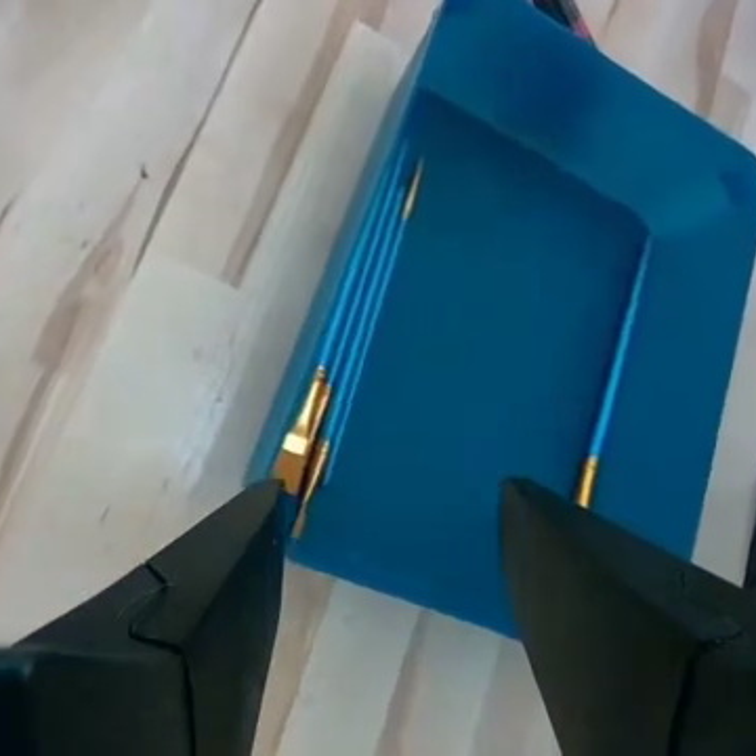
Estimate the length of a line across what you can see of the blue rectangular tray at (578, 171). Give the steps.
True size ≈ 26.0 cm
Edges: (431, 607), (637, 78)
Apparent size = √((637 - 431)² + (607 - 78)²) = 568 px
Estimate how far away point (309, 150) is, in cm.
32.3
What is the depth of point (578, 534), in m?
0.083
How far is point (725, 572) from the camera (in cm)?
37.6
